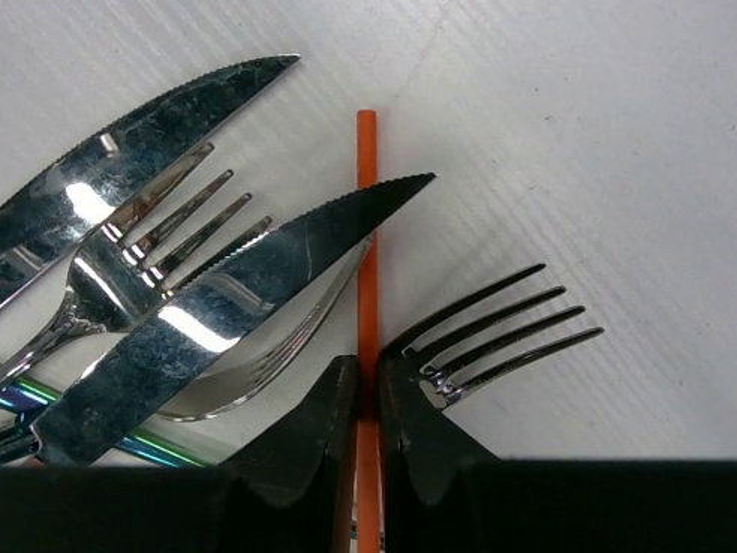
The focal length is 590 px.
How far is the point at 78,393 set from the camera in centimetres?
13.6

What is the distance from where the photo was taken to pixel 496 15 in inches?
4.98

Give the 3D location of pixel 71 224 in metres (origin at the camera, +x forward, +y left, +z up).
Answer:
(0.141, 0.072, 0.013)

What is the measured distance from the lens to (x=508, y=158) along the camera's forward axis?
0.135 meters

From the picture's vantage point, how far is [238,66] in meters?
0.130

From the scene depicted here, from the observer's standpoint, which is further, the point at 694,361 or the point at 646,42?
the point at 694,361

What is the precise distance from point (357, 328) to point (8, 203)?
89 mm

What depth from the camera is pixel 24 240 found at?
5.58 inches

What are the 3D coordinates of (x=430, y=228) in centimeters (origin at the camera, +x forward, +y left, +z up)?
(14.0, -1.5, 1.1)

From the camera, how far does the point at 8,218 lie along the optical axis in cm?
14.0

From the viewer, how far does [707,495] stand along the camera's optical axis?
3.2 cm

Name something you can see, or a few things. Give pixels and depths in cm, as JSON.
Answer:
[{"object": "dark fork", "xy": [511, 325], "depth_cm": 14.6}, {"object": "slim orange handle", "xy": [367, 297], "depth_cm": 14.2}]

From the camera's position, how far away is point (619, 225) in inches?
5.46

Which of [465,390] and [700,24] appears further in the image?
[465,390]

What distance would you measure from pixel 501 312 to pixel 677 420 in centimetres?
5.7

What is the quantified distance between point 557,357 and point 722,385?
0.143 feet

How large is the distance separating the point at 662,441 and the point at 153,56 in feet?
0.519
